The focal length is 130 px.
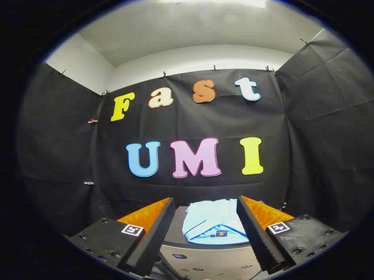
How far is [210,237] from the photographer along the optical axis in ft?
0.82

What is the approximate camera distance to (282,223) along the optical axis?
0.05 m

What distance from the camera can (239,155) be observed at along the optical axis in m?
0.83

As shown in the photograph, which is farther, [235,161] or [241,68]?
[241,68]

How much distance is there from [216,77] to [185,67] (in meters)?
0.56

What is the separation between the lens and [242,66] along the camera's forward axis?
1.14 m

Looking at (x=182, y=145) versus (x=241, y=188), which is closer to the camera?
(x=241, y=188)

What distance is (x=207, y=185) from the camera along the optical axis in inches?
32.93

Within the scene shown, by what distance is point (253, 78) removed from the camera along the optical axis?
0.96 meters

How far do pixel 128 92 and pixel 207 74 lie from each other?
827 millimetres

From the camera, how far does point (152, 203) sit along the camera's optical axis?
877 mm

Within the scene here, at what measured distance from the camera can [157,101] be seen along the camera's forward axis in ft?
3.56

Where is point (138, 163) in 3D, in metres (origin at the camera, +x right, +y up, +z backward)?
(-0.398, -0.209, -0.975)

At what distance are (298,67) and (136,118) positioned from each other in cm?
147.1

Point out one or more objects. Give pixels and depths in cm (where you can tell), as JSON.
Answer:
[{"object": "clothes", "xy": [212, 222], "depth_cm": 30.5}, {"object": "washing machine", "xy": [206, 263]}]

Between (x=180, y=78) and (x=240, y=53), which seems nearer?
(x=180, y=78)

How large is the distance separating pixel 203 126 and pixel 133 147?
600 mm

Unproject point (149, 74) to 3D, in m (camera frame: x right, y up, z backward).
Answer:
(-0.537, 1.001, -1.463)
